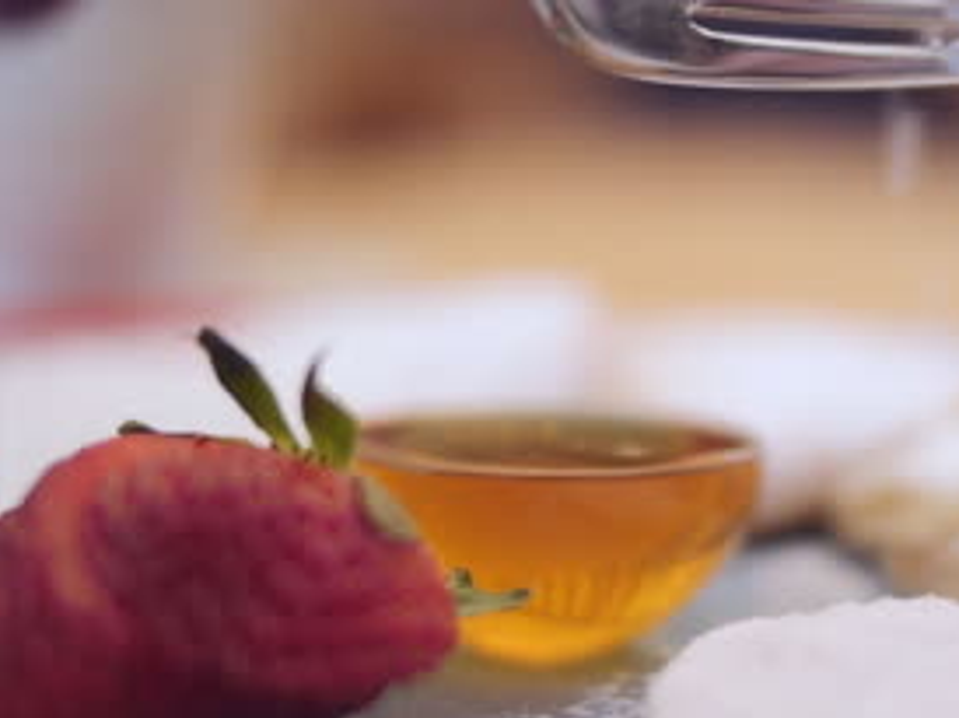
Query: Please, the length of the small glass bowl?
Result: 4.9 cm.
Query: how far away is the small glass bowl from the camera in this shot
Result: 35.6 cm.
